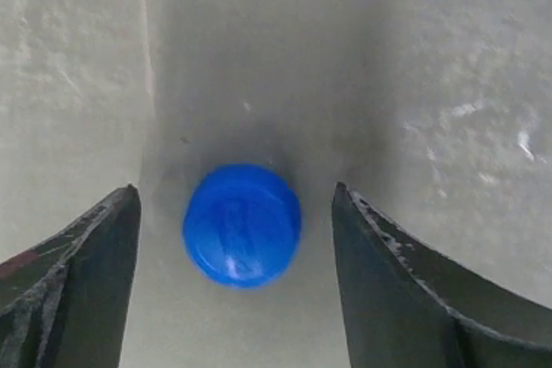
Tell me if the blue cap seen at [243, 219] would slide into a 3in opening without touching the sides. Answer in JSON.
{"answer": true}
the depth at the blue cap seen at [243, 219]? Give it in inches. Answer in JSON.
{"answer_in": 5.6}
